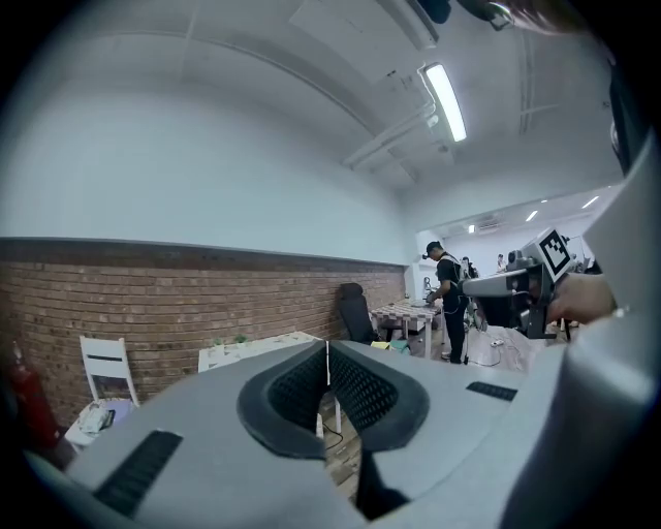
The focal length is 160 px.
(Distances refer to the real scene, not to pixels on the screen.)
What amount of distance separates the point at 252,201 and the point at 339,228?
0.925 metres

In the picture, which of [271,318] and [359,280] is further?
[359,280]

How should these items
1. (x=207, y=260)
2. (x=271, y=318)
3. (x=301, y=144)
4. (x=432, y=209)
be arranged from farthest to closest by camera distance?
(x=432, y=209)
(x=301, y=144)
(x=271, y=318)
(x=207, y=260)

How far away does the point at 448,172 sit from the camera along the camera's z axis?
2.402 meters

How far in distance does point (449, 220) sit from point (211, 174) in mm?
3552

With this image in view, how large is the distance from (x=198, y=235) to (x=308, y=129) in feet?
5.942

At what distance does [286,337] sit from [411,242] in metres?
2.992

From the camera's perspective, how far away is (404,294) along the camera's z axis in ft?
9.511

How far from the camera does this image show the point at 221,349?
2.694 feet

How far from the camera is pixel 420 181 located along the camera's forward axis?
2.852 metres

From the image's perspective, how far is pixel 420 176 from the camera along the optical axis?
9.316ft

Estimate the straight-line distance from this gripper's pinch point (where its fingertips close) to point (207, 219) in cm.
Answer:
111.2

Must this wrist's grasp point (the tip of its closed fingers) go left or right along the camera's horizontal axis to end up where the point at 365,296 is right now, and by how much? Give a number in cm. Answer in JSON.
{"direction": "right", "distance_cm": 49.9}

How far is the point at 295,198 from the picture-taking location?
1334 mm

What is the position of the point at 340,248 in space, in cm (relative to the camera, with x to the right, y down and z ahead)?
(14.1, -17.2, 162.7)

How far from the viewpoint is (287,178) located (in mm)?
1299

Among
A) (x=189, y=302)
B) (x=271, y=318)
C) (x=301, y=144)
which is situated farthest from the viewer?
(x=301, y=144)

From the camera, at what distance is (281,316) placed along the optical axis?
121.9 cm

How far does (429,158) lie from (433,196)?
0.768 metres

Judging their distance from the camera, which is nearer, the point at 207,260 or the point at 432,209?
the point at 207,260

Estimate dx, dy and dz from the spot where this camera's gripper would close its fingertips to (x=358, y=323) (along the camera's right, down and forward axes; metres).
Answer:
(0.322, 0.559, 1.420)

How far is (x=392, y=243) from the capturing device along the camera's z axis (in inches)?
101.32

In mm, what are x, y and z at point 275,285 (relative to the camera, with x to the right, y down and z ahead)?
(-424, 173, 1234)

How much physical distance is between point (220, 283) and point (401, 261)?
2.754 meters

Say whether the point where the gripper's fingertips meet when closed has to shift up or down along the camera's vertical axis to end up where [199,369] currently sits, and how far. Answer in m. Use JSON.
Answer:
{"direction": "down", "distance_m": 0.459}

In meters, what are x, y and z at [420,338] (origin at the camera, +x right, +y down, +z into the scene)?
(1.785, 1.403, 2.532)

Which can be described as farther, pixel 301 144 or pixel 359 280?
pixel 359 280
